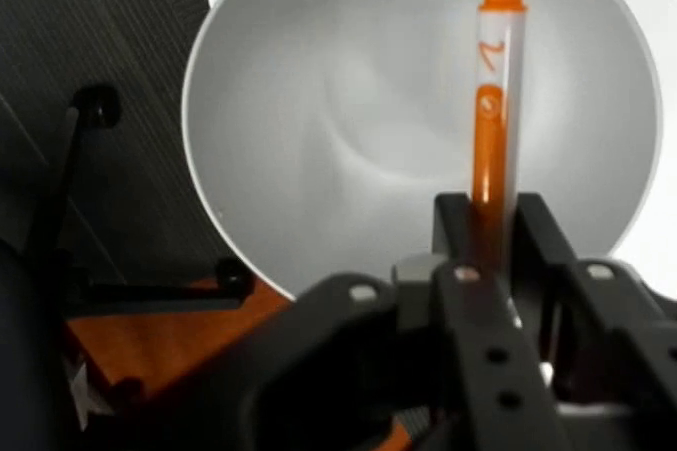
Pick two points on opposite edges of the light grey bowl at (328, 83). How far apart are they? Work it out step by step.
Physical span ≈ 16.3 cm
Edges: (182, 118), (650, 58)
Span in the image = √((650 - 182)² + (118 - 58)²) = 472 px
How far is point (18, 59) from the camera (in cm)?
115.6
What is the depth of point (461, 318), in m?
0.11
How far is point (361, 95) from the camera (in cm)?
32.7
